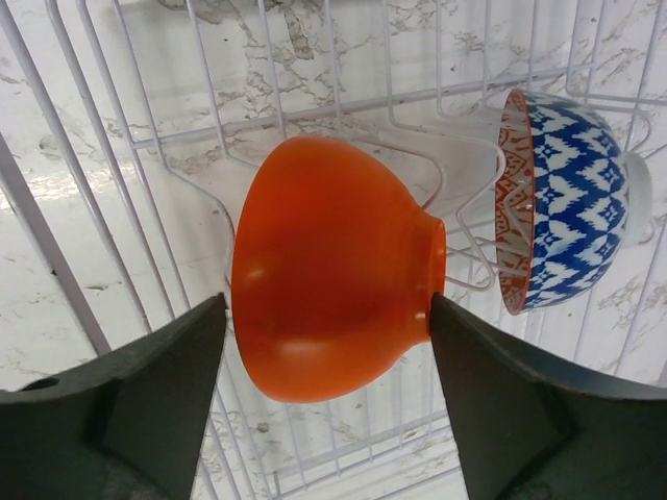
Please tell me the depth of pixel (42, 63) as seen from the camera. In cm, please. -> Estimated at 18.4 cm.
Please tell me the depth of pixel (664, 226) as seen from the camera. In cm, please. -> Estimated at 37.2 cm.
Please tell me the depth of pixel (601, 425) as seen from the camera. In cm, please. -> Estimated at 5.5 cm.
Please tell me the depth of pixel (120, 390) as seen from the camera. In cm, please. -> Estimated at 7.5 cm.
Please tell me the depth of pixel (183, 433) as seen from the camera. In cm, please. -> Estimated at 10.6 cm.
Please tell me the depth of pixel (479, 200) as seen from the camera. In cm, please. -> Estimated at 29.3 cm.
